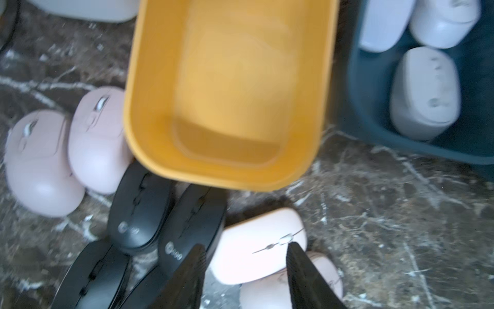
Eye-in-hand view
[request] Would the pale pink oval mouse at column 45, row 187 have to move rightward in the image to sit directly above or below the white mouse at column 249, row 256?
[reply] Yes
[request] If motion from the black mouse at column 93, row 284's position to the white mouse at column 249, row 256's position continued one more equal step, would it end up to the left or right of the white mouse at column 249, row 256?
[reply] Right
